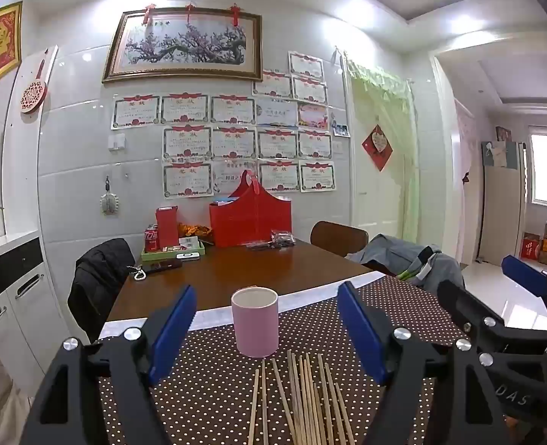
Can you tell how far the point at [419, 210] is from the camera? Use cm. ~198.7 centimeters
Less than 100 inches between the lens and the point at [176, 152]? yes
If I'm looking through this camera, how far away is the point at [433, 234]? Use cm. ~184.6 centimeters
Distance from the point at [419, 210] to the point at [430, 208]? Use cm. ~12.9 centimeters
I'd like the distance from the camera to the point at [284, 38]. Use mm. ~1252 millimeters
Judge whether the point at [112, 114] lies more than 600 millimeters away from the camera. yes
